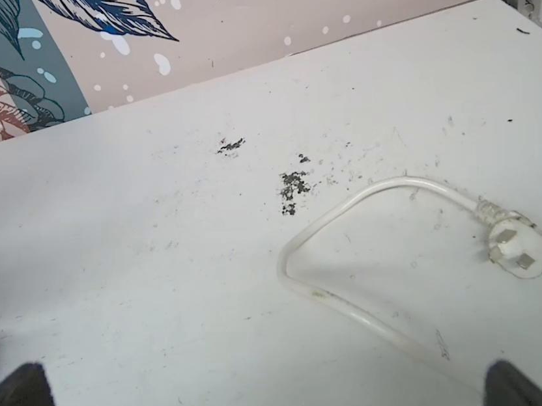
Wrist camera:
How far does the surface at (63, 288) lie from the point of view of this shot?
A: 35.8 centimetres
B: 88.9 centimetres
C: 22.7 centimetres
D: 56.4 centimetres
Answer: A
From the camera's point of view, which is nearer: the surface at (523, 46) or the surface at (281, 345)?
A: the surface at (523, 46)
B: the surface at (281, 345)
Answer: B
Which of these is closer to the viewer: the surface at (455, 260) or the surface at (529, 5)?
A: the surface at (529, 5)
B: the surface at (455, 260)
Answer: B
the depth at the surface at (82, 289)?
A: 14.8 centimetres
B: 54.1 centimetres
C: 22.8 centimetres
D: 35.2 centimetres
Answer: D
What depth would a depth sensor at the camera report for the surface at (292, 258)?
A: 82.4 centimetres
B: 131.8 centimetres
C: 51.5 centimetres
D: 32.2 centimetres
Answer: D
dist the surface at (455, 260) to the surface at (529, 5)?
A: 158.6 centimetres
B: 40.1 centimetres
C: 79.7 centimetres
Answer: B
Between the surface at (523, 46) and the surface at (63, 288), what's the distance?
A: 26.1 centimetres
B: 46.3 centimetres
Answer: B
